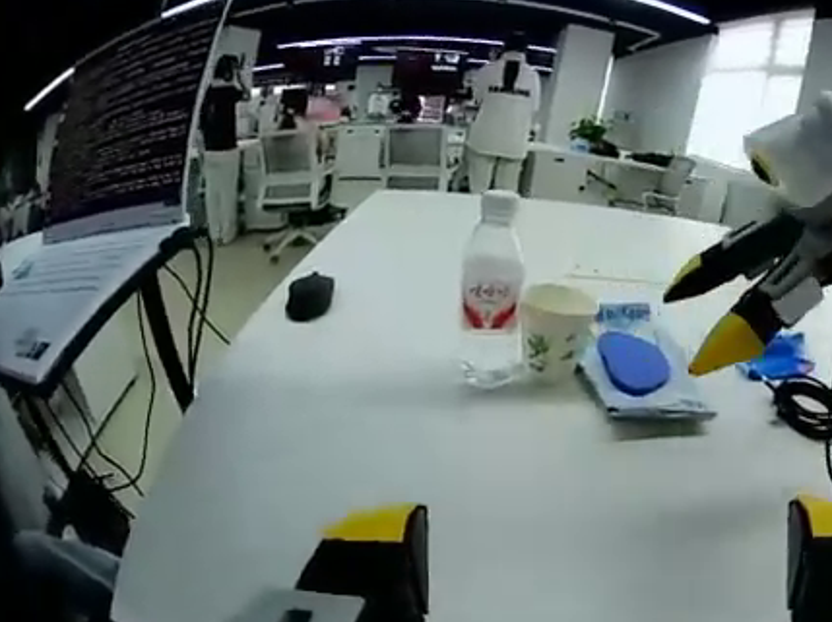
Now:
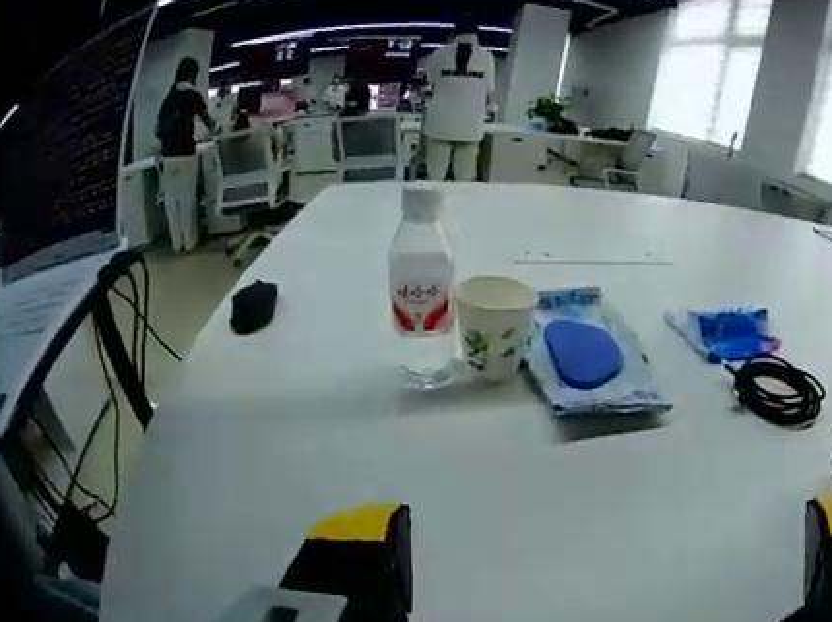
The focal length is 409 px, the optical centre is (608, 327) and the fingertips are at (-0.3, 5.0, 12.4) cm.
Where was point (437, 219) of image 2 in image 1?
[511, 226]
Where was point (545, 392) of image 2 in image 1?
[600, 395]
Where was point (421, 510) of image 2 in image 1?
[463, 501]
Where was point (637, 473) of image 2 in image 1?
[678, 476]
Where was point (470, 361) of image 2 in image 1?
[530, 363]
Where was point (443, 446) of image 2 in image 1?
[499, 439]
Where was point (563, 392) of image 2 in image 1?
[616, 396]
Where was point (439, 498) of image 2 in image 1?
[484, 489]
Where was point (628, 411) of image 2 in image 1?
[676, 417]
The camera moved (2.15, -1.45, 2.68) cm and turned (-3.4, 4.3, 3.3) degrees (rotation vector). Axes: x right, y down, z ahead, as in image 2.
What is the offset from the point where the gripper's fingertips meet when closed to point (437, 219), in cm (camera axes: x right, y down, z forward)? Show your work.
Same point in image 1: (511, 226)
Lens distortion: too large to triangulate
Depth: about 28.1 cm
Right of the camera: about -12.8 cm
Down from the camera: about -8.1 cm
From the fingertips = (right, down, depth) - fingertips = (-12.8, -8.1, 28.1) - (-0.3, 5.0, 12.4) = (-12.5, -13.1, 15.7) cm
Between the fingers? no
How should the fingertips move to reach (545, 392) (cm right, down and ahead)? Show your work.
Same point in image 1: (600, 395)
Lens distortion: small
Corrected for the turn = (600, 395) rotated by (3.4, -4.3, -3.3) degrees = (573, 372)
Parallax in x = 573 - 545 = 28 px
Pixels from centre = 573 - 608 = -35 px
Depth = (focal length * move right - pixels from centre * move ahead) / parallax = (409 * 2.15 - (-35) * 2.68) / 28 = (879.35 - (-93.8)) / 28 = 973.15 / 28 = 34.8 cm
Right of the camera = (x - centre x) * depth / focal length = (545 - 608) * 34.8 / 409 = -5.4 cm
Down from the camera = (y - centre y) * depth / focal length = (392 - 327) * 34.8 / 409 = 5.5 cm
From the fingertips = (right, down, depth) - fingertips = (-5.4, 5.5, 34.8) - (-0.3, 5.0, 12.4) = (-5.1, 0.5, 22.4) cm
Between the fingers? no
